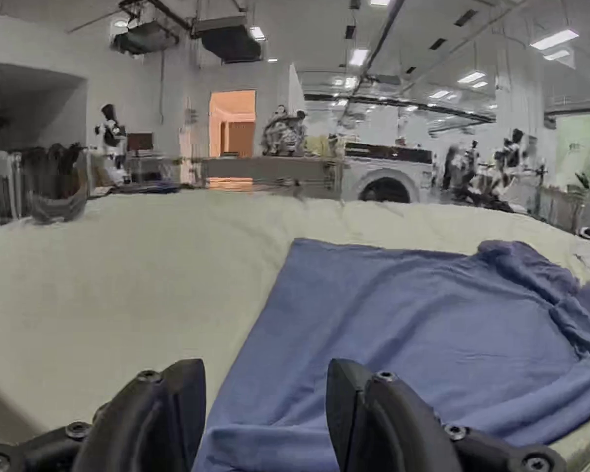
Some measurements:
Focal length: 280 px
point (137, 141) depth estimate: 4.80 metres
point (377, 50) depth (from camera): 6.00 metres
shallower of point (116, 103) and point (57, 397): point (57, 397)
